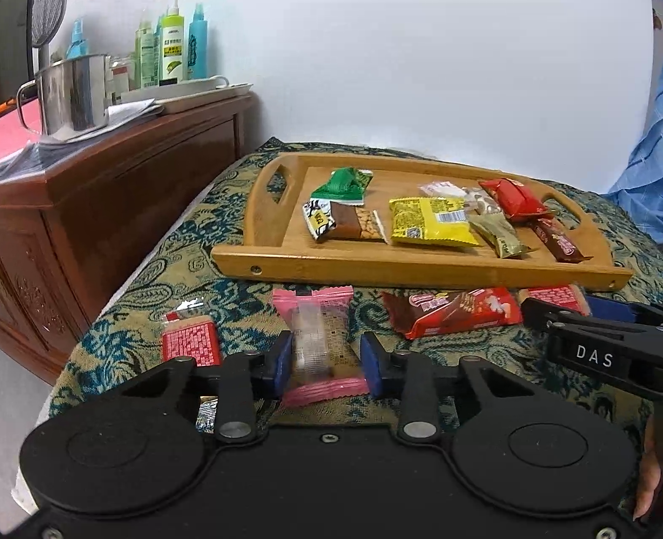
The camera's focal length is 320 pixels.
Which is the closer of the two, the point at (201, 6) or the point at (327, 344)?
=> point at (327, 344)
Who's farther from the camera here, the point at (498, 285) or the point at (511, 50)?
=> point at (511, 50)
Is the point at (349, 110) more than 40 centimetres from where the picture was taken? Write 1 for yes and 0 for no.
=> 1
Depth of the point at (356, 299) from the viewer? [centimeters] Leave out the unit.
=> 21.2
